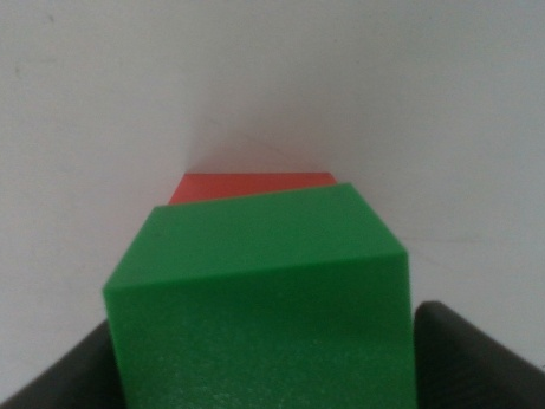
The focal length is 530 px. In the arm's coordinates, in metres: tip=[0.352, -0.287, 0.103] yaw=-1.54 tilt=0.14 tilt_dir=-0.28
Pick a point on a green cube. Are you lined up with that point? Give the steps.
Green cube: at (259, 309)
Going straight down, the gripper lands at: (287, 344)
Gap right in the image ≈ -0.006 m
Gap up in the image ≈ 0.019 m
Image right, in the arm's axes = (cos(yaw), sin(yaw)) = (cos(-1.54), sin(-1.54)) = (0.031, -1.000)
Image up, in the arm's axes = (-sin(yaw), cos(yaw)) = (1.000, 0.031)
Move = gap right × image right + gap up × image up = -0.006 × (0.031, -1.000) + 0.019 × (1.000, 0.031) = (0.019, 0.007) m
New position = tip + move = (0.352, -0.287) + (0.019, 0.007) = (0.371, -0.280) m
Length of the move = √(0.019² + 0.007²) = 0.02025 m
Lined up (within 0.02 m)? 0.02025 ≥ 0.02, so no
